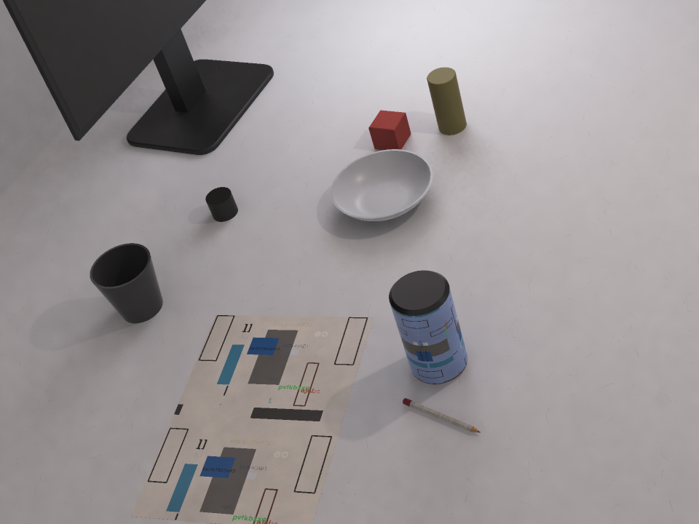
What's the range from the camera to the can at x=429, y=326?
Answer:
About 3.9 ft
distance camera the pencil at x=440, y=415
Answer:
About 4.0 ft
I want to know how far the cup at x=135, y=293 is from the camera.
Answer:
About 4.6 ft
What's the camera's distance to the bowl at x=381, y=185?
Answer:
About 5.0 ft
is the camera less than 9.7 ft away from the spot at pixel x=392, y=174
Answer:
Yes
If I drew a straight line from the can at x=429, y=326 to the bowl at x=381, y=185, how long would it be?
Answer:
About 1.2 ft
